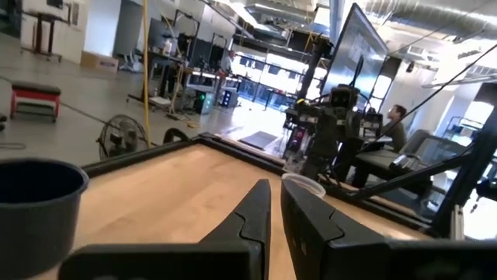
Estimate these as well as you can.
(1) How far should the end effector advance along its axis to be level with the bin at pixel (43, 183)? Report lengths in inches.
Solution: About 6.5 inches
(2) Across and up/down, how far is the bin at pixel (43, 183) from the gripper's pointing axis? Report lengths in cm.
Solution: 25.8 centimetres left, then 9.3 centimetres down
